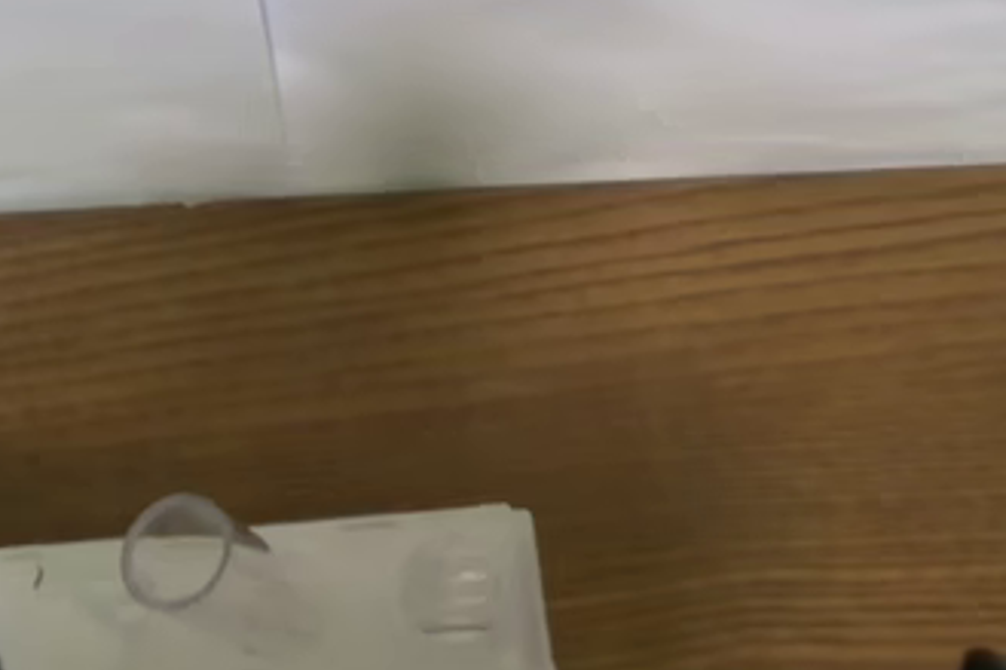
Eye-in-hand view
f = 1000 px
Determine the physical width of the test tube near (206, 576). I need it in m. 0.019 m
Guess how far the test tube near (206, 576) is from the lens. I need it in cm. 18.1 cm
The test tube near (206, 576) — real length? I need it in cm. 3.6 cm
